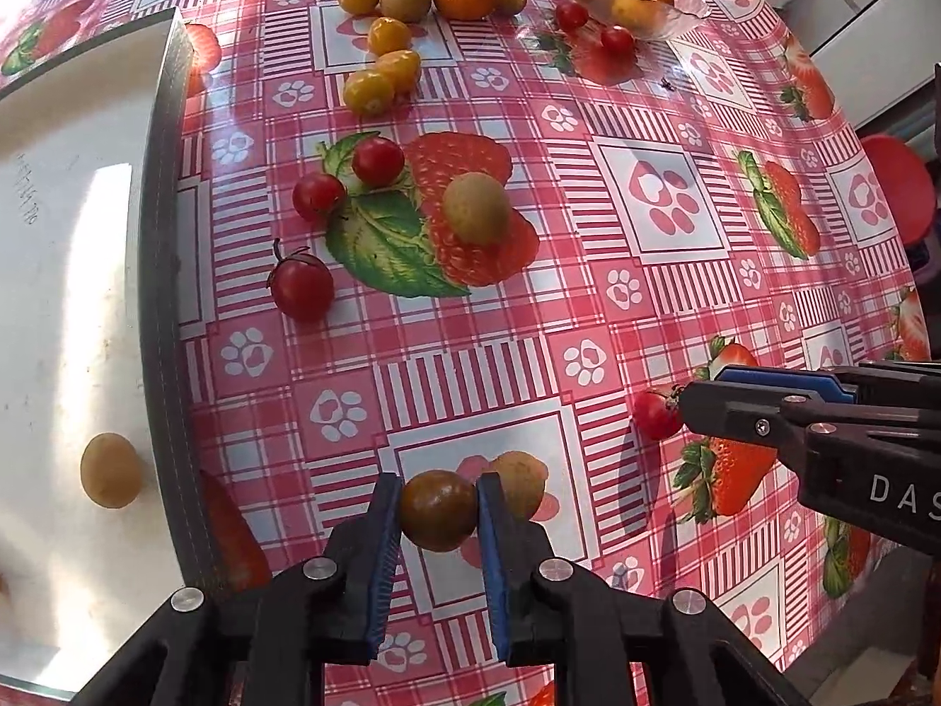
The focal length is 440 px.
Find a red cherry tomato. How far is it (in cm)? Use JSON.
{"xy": [299, 284], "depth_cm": 13.8}
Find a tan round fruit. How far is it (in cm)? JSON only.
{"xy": [110, 466], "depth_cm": 11.3}
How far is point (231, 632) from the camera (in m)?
0.06
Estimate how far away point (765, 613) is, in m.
0.17
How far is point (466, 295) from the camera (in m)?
0.17
